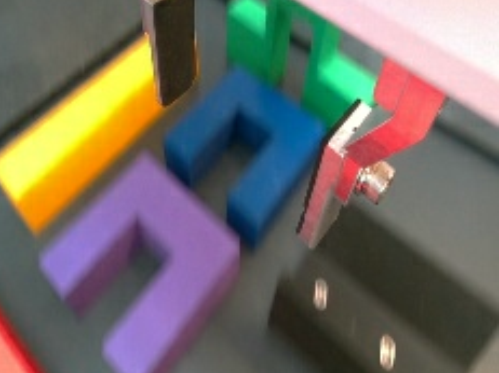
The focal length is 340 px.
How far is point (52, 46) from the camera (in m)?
0.340
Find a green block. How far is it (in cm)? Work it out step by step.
Pixel: (260, 33)
Edge pixels: (230, 8), (371, 103)
Size in the image = sqrt((371 - 230)**2 + (103 - 8)**2) = 170 px
Physical size ~ 15.7 cm
Depth = focal length * physical size / size in the image = 340 * 15.7 / 170 = 31.4 cm
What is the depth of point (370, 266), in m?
0.243
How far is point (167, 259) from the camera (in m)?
0.253
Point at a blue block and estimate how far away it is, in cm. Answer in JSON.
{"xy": [284, 139], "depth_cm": 28.2}
